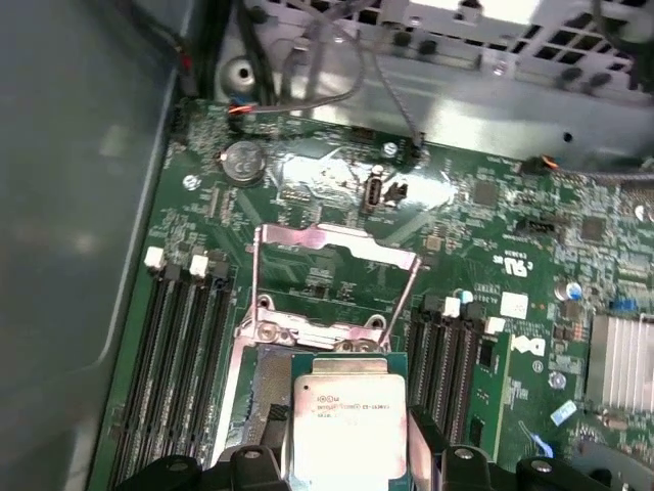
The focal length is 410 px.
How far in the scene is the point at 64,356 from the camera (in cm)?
15.3

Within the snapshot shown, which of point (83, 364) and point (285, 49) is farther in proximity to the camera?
point (285, 49)

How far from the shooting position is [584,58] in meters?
0.215

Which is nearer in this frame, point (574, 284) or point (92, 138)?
point (92, 138)

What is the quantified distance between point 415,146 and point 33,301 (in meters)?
0.164

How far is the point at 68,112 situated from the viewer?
0.424 feet

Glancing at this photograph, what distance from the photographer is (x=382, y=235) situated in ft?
0.660

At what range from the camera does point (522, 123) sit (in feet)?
0.740

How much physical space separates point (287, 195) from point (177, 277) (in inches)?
2.57

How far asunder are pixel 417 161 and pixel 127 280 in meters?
0.153

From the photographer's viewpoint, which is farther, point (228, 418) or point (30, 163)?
point (228, 418)

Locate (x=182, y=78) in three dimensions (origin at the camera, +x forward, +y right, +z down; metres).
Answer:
(0.190, -0.069, -0.081)

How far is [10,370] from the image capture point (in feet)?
0.410

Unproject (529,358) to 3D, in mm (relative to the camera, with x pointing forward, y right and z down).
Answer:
(198, 100, 53)

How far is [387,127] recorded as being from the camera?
0.221 metres

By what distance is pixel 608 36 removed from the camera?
18.2 centimetres

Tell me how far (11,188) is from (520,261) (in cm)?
20.8

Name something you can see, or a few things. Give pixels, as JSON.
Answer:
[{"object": "cpu cover", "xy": [291, 237]}]
